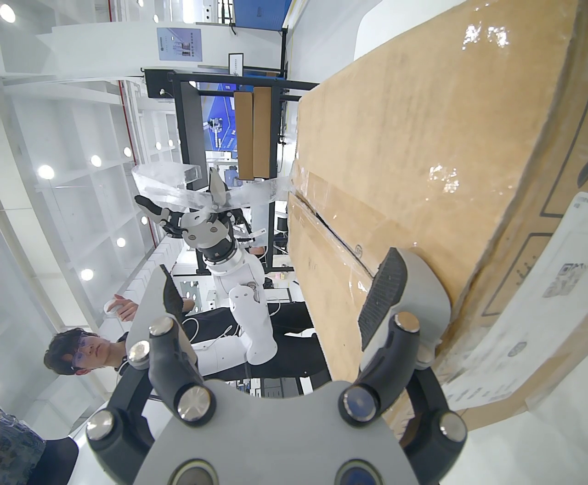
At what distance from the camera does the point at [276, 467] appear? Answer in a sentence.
Looking through the camera, the point at [276, 467] is about 5.2 centimeters away.
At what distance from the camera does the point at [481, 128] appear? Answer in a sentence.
Looking through the camera, the point at [481, 128] is about 6.8 centimeters away.
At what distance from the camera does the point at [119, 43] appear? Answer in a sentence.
Looking through the camera, the point at [119, 43] is about 281.4 centimeters away.
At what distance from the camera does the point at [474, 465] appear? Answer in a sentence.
Looking through the camera, the point at [474, 465] is about 23.1 centimeters away.
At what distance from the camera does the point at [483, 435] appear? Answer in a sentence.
Looking through the camera, the point at [483, 435] is about 22.5 centimeters away.
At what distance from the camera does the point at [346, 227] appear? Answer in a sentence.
Looking through the camera, the point at [346, 227] is about 17.0 centimeters away.
